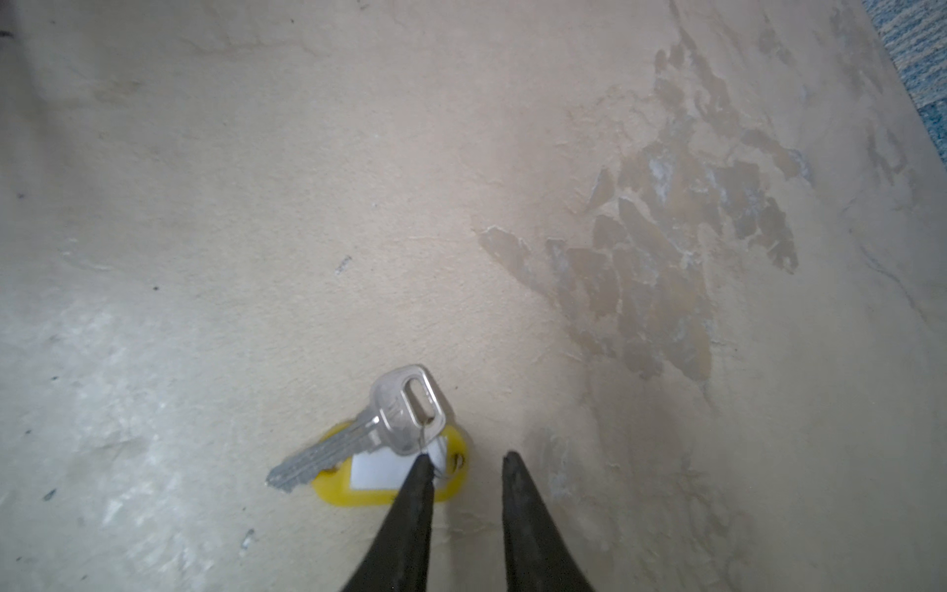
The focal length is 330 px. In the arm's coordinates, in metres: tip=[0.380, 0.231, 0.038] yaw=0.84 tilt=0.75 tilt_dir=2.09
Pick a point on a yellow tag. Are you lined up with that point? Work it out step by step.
Yellow tag: at (339, 492)
Spot straight below the gripper: (449, 465)
Offset right in the image ≈ -0.035 m
Offset up in the image ≈ -0.004 m
Image right, in the arm's axes = (cos(yaw), sin(yaw)) = (cos(0.84), sin(0.84)) = (0.667, 0.745)
Image up, in the arm's axes = (-sin(yaw), cos(yaw)) = (-0.745, 0.667)
Move = offset right × image right + offset up × image up = -0.035 × (0.667, 0.745) + (-0.004) × (-0.745, 0.667) = (-0.020, -0.029) m
Goal = tip + move = (0.380, 0.231) + (-0.020, -0.029) = (0.360, 0.202) m
Length of the move = √((-0.020)² + (-0.029)²) = 0.035 m
Lined up (within 0.02 m)? 0.035 ≥ 0.02, so no
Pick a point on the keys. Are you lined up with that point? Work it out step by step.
Keys: at (405, 413)
Spot straight below the gripper: (449, 465)
Offset right in the image ≈ -0.016 m
Offset up in the image ≈ 0.016 m
Image right, in the arm's axes = (cos(yaw), sin(yaw)) = (cos(0.84), sin(0.84)) = (0.667, 0.745)
Image up, in the arm's axes = (-sin(yaw), cos(yaw)) = (-0.745, 0.667)
Move = offset right × image right + offset up × image up = -0.016 × (0.667, 0.745) + 0.016 × (-0.745, 0.667) = (-0.023, -0.001) m
Goal = tip + move = (0.380, 0.231) + (-0.023, -0.001) = (0.357, 0.230) m
Length of the move = √((-0.023)² + (-0.001)²) = 0.023 m
Lined up (within 0.02 m)? 0.023 ≥ 0.02, so no
